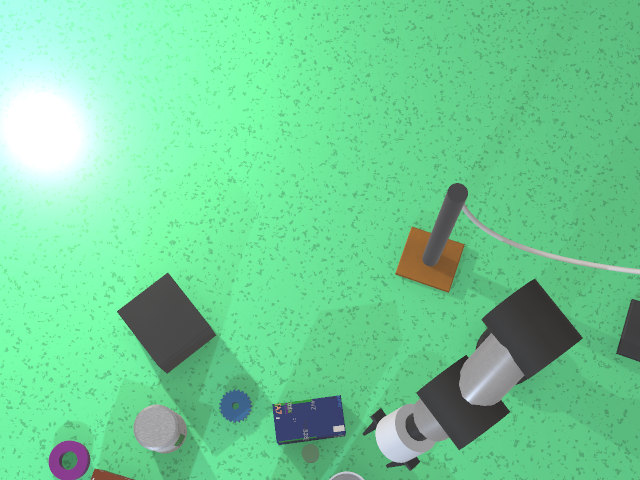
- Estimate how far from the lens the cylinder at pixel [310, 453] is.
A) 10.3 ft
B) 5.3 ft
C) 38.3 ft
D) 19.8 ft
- B
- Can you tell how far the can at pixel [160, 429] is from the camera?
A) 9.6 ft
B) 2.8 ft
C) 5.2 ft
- C
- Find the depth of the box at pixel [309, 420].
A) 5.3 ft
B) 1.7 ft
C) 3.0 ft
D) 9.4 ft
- A
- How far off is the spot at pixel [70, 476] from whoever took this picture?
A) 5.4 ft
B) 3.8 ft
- A
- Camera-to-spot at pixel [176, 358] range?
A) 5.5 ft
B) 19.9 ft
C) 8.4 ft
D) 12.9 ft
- A
